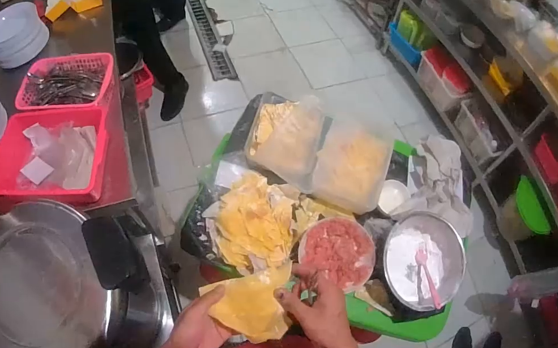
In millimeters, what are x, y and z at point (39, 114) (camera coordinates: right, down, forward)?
(-641, -154, 766)

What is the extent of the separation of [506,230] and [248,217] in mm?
1499

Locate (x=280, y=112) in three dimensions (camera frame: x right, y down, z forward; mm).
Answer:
(4, -154, 876)

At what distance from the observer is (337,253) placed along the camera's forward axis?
74.6 cm

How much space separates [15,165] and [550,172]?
2026 millimetres

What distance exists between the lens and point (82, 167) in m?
0.780

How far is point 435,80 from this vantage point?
1.846 metres

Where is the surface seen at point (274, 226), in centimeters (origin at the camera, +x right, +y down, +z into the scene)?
(-0.8, 11.1, 73.5)

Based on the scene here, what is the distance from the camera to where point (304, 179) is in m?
0.805

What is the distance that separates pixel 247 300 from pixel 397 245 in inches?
19.39

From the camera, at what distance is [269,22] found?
97.32 inches

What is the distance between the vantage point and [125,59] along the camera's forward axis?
149.7 cm

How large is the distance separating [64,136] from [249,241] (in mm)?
553

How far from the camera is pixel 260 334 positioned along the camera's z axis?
0.442m

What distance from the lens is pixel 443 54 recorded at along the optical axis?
5.959ft

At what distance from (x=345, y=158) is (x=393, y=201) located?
0.164m

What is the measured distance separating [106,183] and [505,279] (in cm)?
211.5

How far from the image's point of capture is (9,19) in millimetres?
864
